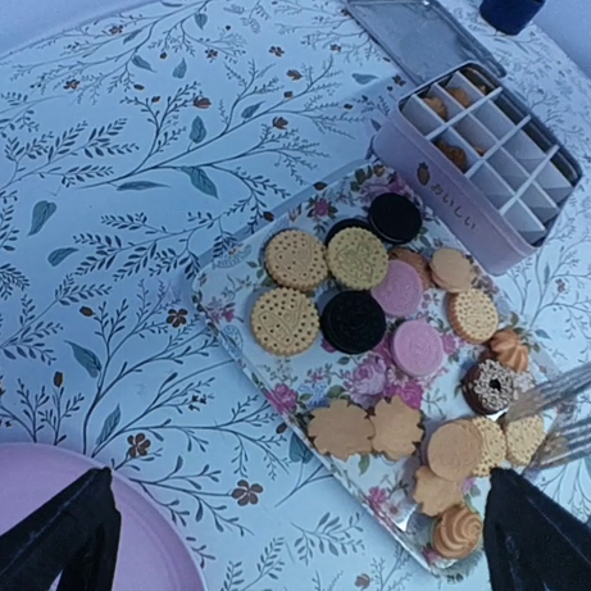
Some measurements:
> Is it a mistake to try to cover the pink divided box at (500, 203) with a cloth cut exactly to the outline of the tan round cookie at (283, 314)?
yes
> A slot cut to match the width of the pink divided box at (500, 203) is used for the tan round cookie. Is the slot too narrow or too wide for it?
too wide
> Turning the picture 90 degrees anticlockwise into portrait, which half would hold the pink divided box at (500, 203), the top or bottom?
top
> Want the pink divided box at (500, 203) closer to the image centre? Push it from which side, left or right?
right
